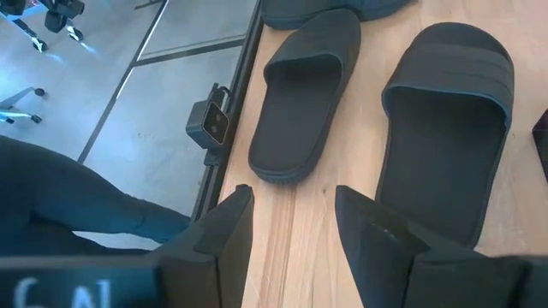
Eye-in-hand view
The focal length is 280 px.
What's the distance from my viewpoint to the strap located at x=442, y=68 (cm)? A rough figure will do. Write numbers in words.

twenty-five centimetres

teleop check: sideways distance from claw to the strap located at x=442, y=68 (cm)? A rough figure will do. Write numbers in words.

fourteen centimetres to the right

